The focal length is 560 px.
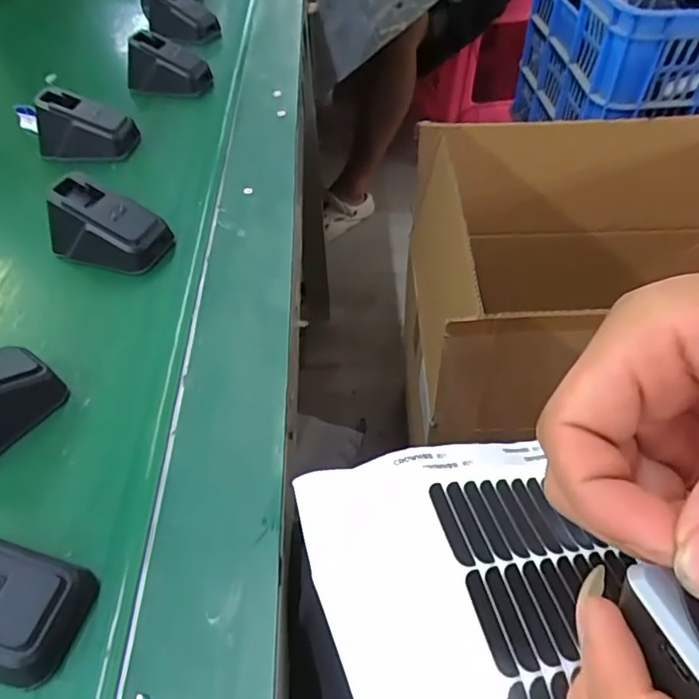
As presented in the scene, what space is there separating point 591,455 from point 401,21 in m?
0.830

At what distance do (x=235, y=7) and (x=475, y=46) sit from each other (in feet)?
2.355

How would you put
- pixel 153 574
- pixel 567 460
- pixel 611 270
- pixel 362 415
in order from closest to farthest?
pixel 567 460 → pixel 153 574 → pixel 611 270 → pixel 362 415

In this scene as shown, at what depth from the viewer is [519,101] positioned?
1.067 meters

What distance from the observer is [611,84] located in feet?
2.380

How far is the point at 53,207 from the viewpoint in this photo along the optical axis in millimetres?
330

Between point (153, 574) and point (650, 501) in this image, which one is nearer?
point (650, 501)

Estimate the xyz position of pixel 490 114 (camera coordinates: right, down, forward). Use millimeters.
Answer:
(395, -659, 1571)

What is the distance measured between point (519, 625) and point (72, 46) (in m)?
1.361

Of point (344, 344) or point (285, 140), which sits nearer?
point (285, 140)

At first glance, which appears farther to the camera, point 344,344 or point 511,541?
point 344,344

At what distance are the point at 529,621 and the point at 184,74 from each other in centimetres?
48.8

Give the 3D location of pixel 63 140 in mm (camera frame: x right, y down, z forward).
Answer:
(-214, -156, 420)

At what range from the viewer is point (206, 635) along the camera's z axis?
0.202 metres

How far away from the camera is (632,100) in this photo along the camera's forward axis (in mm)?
736

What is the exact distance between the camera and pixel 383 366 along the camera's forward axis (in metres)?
1.176

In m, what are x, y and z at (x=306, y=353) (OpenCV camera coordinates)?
(-0.090, 0.009, 1.176)

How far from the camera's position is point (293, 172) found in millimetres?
400

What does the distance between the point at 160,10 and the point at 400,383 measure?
758mm

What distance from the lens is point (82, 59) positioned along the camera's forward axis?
1.161 m

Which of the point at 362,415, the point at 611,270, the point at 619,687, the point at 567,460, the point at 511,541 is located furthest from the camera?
the point at 362,415

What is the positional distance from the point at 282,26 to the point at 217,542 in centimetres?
55.9

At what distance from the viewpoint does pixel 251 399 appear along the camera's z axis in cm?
27.7
